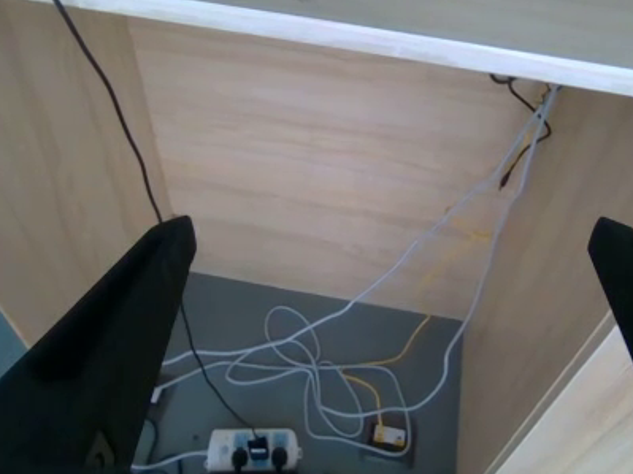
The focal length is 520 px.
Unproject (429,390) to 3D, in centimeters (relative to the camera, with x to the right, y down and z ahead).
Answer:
(25.4, 34.7, 113.7)

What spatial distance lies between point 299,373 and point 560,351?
2.228ft

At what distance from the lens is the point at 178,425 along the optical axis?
115.5 centimetres

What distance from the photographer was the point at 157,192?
110.3cm

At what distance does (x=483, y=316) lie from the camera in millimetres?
1044

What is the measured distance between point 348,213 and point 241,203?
0.751ft

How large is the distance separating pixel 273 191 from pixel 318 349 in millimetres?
390

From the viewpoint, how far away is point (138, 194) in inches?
41.14

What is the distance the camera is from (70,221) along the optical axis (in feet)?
2.864

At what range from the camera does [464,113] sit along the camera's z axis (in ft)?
2.859

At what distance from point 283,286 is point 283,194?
0.300 m

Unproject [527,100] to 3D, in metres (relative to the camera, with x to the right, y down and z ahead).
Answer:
(0.342, -0.220, 0.821)

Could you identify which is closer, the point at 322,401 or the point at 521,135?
the point at 521,135

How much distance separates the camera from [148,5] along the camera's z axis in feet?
1.196

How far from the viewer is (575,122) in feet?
2.331

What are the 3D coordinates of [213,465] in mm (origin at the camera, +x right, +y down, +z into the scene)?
(-205, 462, 1050)

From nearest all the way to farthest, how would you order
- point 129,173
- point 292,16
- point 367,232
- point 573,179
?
point 292,16, point 573,179, point 129,173, point 367,232

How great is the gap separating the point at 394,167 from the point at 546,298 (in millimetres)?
396

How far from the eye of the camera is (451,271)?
1.145m

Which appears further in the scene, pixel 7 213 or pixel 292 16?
pixel 7 213

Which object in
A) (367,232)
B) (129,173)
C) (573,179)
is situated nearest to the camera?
(573,179)

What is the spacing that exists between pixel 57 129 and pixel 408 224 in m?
0.648
